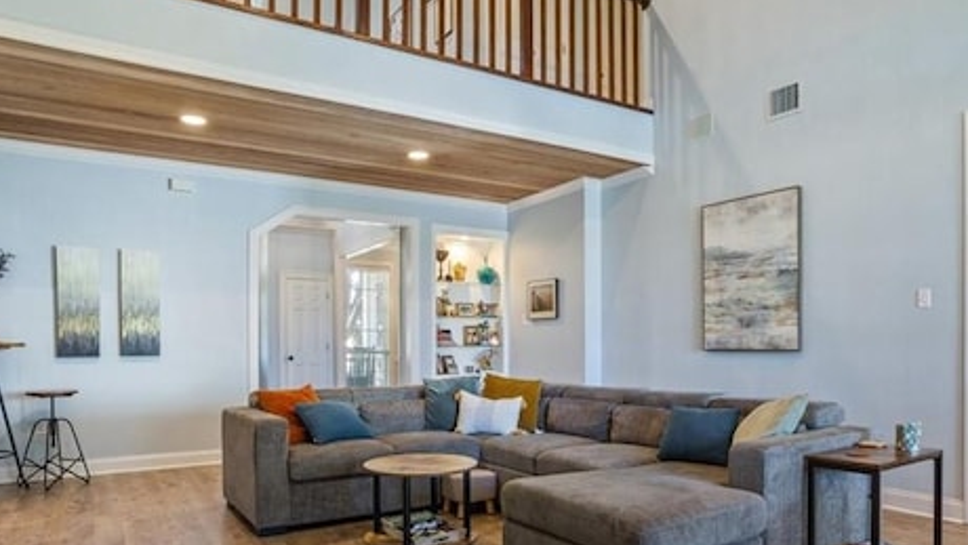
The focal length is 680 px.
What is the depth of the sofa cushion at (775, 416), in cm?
318.6
